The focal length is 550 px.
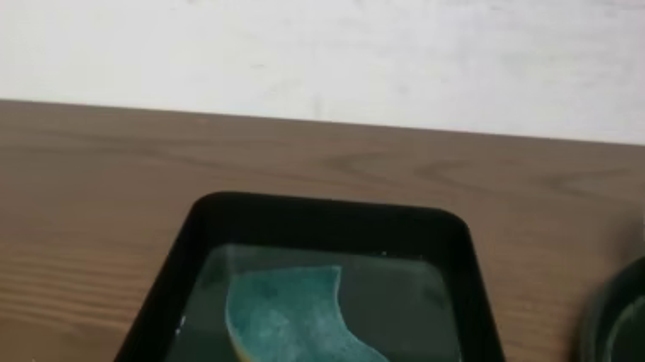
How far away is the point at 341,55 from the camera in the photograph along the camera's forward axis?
56.5 cm

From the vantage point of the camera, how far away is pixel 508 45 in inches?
21.70

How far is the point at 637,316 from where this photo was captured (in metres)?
0.356

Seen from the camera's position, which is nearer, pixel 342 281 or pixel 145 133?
pixel 342 281

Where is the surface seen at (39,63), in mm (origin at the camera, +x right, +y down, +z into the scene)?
(-311, -129, 591)

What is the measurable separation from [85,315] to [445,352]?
21.8cm

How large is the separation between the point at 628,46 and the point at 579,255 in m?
0.243

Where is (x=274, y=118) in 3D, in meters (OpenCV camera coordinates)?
(-0.053, -0.068, 0.606)

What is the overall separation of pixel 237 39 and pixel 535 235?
1.103ft

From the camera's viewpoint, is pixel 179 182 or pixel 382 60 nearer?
pixel 179 182

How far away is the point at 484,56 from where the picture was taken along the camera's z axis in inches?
21.97

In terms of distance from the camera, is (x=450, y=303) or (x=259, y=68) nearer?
(x=450, y=303)

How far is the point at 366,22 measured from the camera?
0.547 m

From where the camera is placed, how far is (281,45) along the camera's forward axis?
1.848 feet

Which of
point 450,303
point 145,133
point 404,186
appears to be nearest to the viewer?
point 450,303

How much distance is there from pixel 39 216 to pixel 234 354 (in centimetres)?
21.8

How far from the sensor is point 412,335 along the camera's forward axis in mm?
331

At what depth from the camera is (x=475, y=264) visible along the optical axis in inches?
13.09

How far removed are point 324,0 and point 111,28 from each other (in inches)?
8.75

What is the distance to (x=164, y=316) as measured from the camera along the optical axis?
313 mm

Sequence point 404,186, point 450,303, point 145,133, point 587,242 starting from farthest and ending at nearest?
1. point 145,133
2. point 404,186
3. point 587,242
4. point 450,303

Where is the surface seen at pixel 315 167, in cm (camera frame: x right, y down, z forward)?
(-0.7, -1.2, 51.6)

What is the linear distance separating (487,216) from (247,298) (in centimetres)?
23.5
